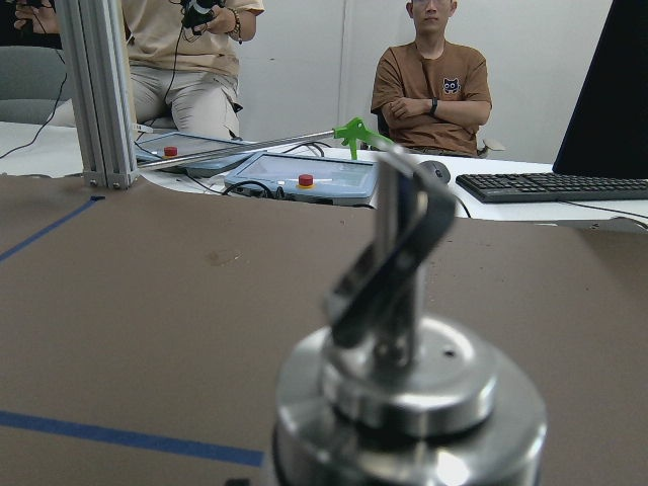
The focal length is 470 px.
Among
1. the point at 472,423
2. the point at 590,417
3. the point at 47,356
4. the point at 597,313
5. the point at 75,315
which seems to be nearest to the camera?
the point at 472,423

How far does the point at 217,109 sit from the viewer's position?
4.907 ft

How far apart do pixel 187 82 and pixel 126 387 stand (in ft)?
4.807

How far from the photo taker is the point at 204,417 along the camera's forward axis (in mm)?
293

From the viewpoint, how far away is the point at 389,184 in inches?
5.36

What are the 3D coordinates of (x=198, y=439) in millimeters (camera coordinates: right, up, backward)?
(-75, -118, -278)

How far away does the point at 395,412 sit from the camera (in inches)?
4.94

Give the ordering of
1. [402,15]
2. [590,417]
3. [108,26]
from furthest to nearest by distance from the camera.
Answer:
[402,15]
[108,26]
[590,417]

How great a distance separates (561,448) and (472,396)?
20.5 centimetres

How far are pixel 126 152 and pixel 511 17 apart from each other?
212.8cm

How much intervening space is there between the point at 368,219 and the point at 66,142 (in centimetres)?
100.3

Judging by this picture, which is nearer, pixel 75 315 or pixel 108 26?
pixel 75 315

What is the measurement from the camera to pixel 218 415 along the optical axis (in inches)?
11.62

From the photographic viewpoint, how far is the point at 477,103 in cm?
187.0

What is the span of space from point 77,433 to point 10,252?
277mm

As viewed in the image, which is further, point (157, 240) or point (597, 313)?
point (157, 240)

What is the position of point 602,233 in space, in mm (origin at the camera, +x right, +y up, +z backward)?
(344, 10, -580)

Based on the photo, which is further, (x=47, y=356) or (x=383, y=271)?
(x=47, y=356)

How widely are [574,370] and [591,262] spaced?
0.668ft

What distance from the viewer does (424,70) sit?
6.348 ft

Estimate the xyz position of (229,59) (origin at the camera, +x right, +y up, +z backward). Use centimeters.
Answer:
(-33.8, 64.3, -165.2)

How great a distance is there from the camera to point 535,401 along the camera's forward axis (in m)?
0.143

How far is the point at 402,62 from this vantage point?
193.8cm
